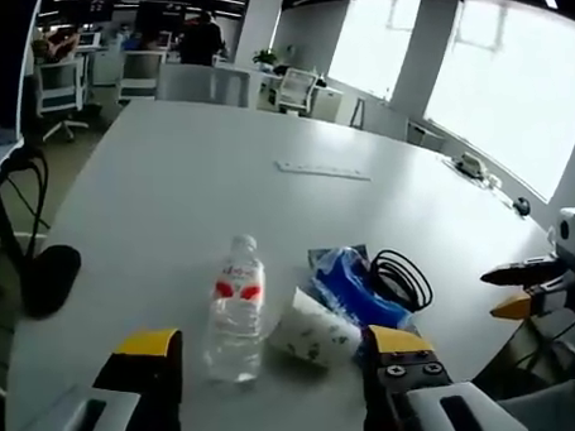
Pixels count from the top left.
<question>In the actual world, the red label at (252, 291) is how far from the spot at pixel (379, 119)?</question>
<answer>~1726 mm</answer>
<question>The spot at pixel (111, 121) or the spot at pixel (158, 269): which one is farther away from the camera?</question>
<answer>the spot at pixel (111, 121)</answer>
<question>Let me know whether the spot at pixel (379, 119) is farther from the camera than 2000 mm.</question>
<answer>no</answer>
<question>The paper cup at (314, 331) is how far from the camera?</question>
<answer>~222 mm</answer>
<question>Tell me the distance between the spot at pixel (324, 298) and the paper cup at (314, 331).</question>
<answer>~91 mm</answer>
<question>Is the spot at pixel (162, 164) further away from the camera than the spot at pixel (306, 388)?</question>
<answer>yes</answer>
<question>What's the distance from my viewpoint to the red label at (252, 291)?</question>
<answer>~243 mm</answer>
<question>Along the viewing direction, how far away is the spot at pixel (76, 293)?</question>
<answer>~221 mm</answer>
